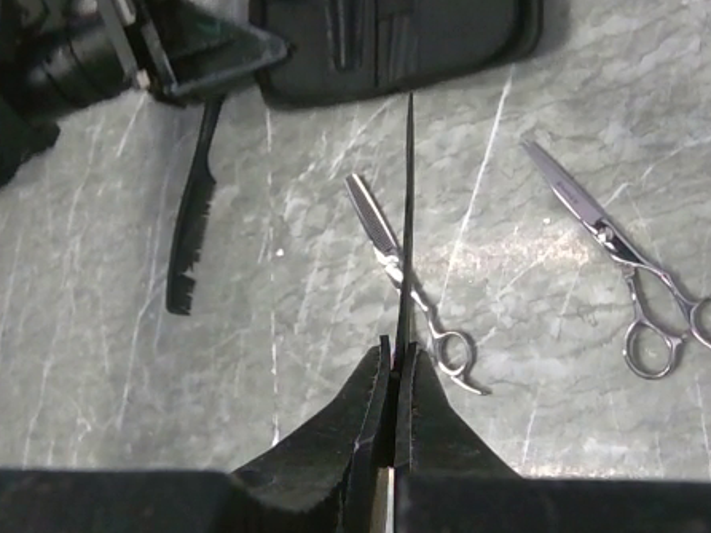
[request] Please tell me the depth of point (222, 138) as seen from the camera.
a. 50.9 centimetres
b. 75.3 centimetres
[reply] a. 50.9 centimetres
[request] Of point (172, 238) and point (652, 257), is the latter farther from the camera?
a. Yes
b. No
[reply] b. No
[request] Which one is closer to the lens, point (303, 444) or point (541, 104), in this image?
a. point (303, 444)
b. point (541, 104)
[reply] a. point (303, 444)
[request] Compute the norm of the vector from point (418, 16) to point (541, 104).
a. 3.4 centimetres
b. 9.4 centimetres
c. 4.7 centimetres
d. 6.7 centimetres
[reply] b. 9.4 centimetres
[request] Tell me the distance between point (225, 236) and point (652, 257).
a. 16.7 centimetres
b. 31.8 centimetres
[reply] b. 31.8 centimetres
[request] Checking: how far is point (418, 16) from my camera right now?
a. 37.6 centimetres
b. 17.8 centimetres
[reply] a. 37.6 centimetres
[request] How far back from the lens is point (225, 236)?
a. 86.6 centimetres
b. 28.7 centimetres
c. 49.9 centimetres
d. 150.5 centimetres
[reply] c. 49.9 centimetres
